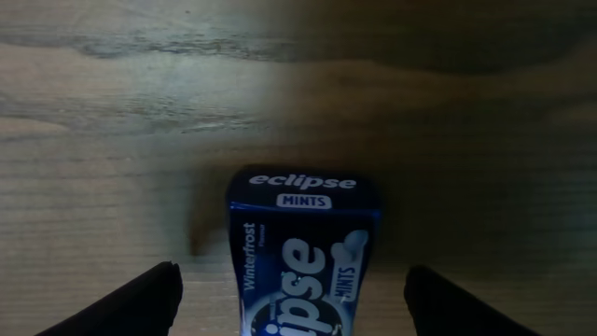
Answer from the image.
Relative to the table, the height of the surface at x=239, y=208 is two centimetres.
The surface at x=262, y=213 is two centimetres above the table.
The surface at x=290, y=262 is two centimetres above the table.
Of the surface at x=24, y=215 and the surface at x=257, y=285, the surface at x=257, y=285 is higher.
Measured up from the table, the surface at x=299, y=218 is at two centimetres.
